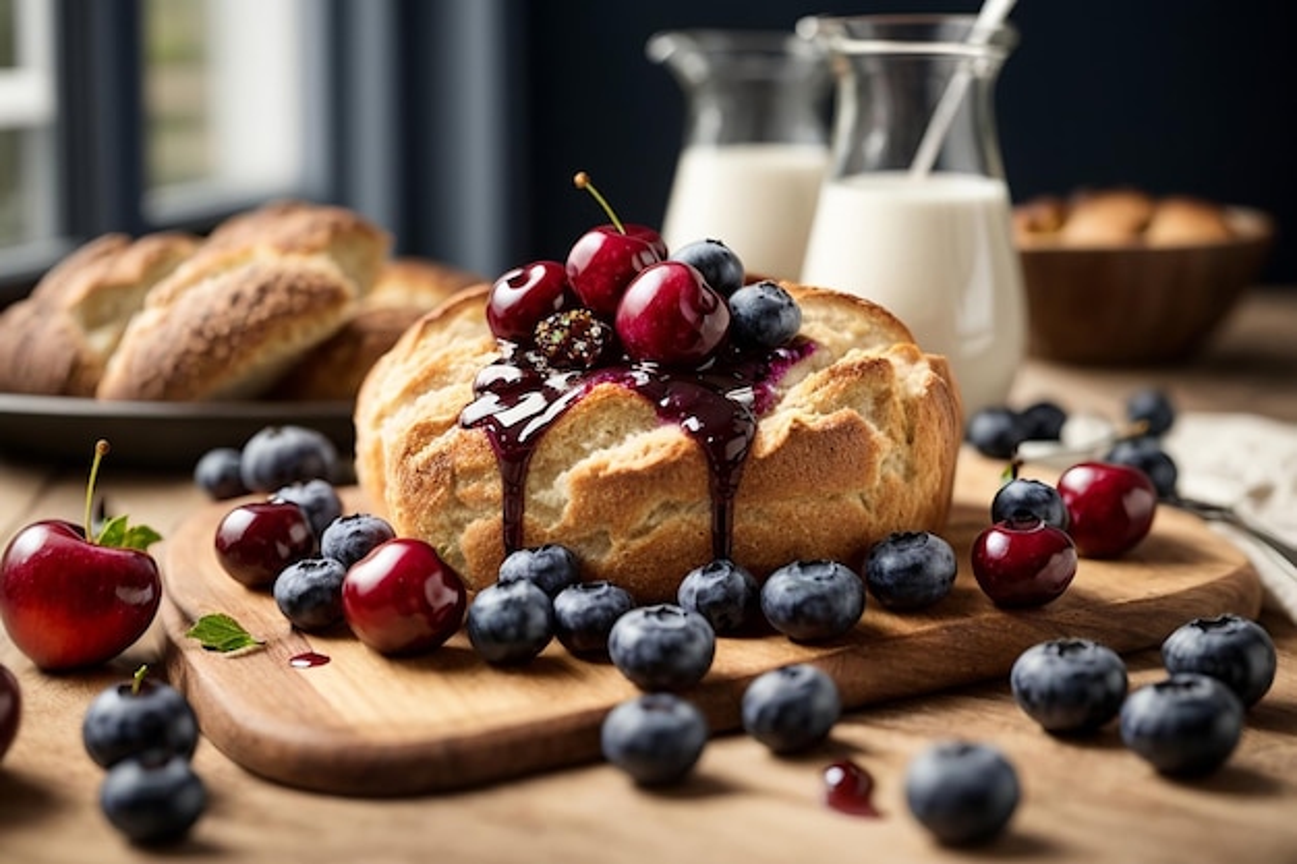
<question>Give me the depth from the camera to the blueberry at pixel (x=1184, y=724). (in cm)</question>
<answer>about 46.0 cm</answer>
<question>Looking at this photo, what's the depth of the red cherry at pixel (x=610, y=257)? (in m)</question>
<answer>about 0.543 m</answer>
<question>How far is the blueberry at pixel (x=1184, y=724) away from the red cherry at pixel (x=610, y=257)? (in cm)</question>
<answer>about 15.6 cm</answer>
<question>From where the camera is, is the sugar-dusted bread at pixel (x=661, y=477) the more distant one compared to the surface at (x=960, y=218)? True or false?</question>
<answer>false</answer>
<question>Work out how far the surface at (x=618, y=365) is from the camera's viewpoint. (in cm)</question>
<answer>about 54.2 cm</answer>
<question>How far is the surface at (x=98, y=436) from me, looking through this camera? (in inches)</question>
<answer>about 26.2 in</answer>
